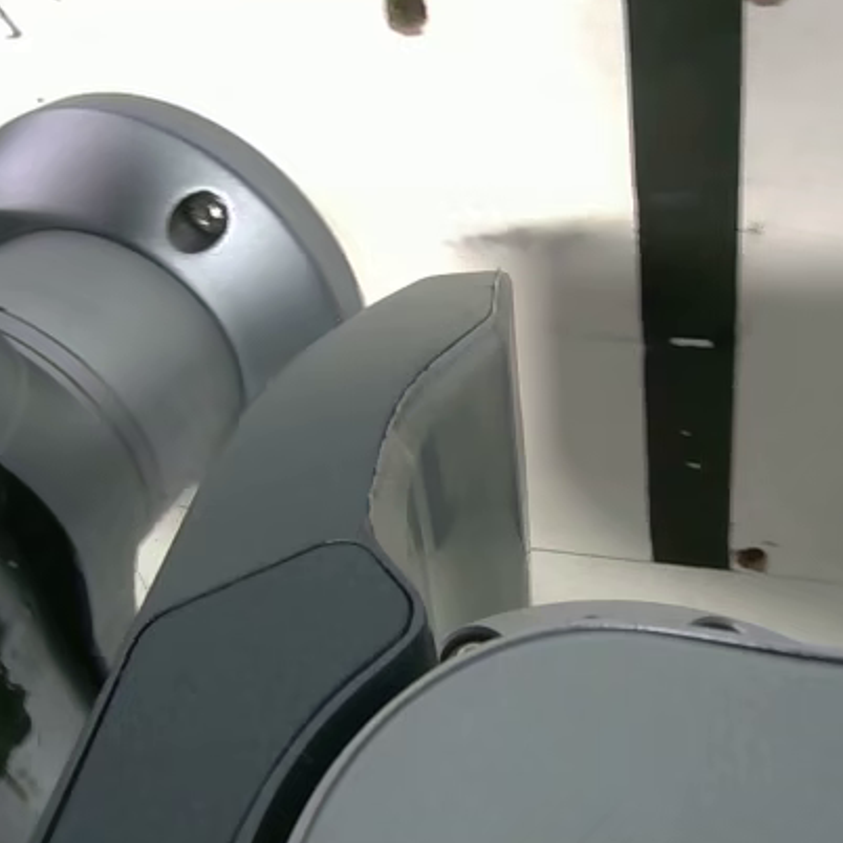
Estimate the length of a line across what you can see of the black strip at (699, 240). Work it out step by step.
True size ≈ 1.9 cm
Edges: (638, 240), (739, 240)
Size in pixels = 739 - 638 = 101 px
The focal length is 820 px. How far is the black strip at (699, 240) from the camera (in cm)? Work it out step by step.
Distance = focal length * true size / size in pixels = 820 * 1.9 / 101 = 15.4 cm
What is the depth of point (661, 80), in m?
0.147
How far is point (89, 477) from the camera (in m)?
0.140
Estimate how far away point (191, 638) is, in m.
0.068
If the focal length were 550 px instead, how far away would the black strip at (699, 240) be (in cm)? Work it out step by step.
Distance = focal length * true size / size in pixels = 550 * 1.9 / 101 = 10.3 cm
